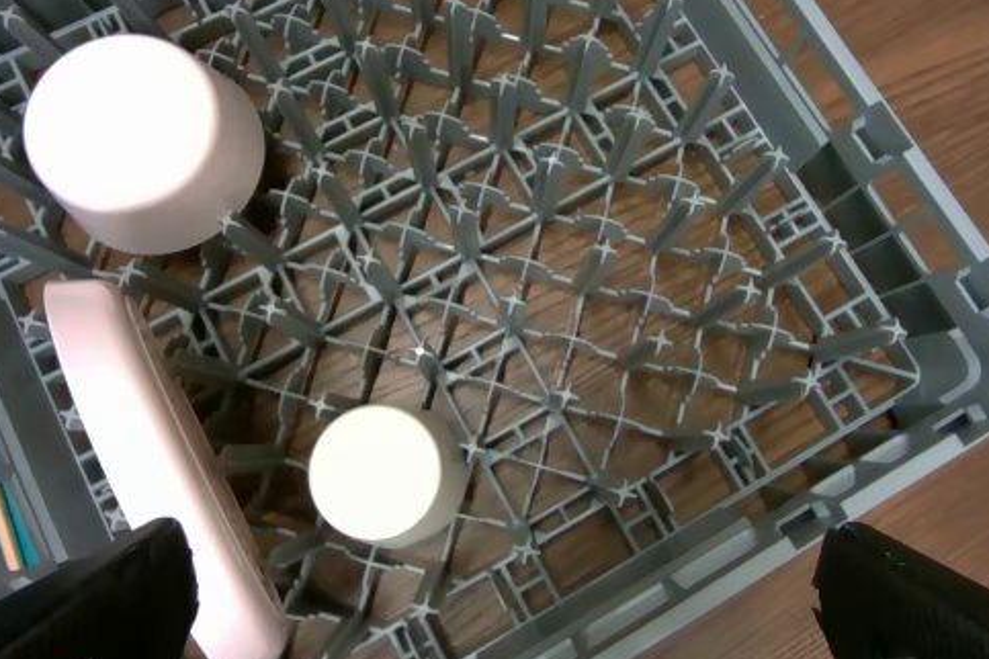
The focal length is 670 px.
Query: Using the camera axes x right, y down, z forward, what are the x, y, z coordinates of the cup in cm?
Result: (-5.3, 6.8, 28.7)
